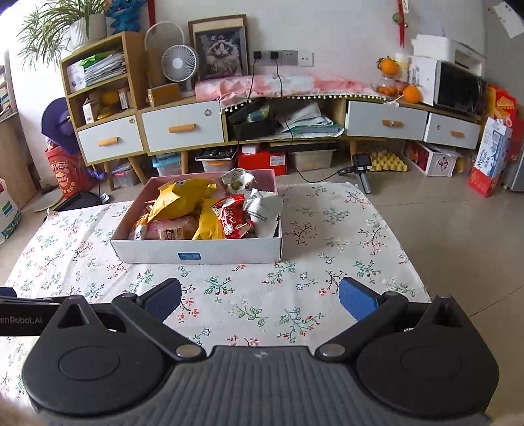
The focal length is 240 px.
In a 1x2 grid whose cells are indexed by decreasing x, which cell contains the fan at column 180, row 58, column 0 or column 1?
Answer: column 1
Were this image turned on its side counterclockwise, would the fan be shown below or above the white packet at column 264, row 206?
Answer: below
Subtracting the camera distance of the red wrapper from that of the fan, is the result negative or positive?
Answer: positive
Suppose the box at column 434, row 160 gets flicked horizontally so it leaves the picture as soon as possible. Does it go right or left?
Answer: right
